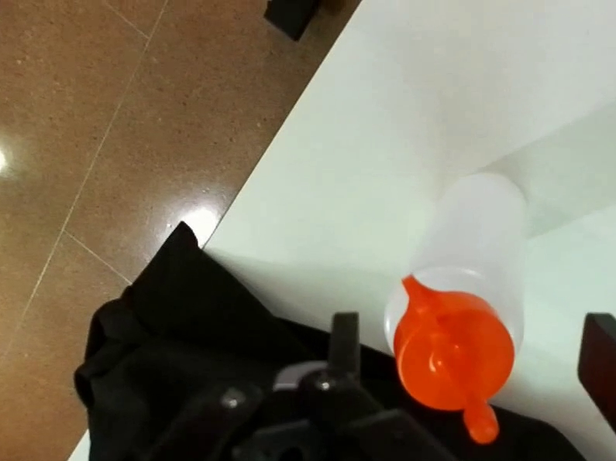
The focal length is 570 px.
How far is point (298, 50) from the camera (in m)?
1.095
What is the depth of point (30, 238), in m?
1.472
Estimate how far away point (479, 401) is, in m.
0.183
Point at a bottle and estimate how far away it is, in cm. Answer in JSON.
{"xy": [454, 326], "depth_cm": 19.7}
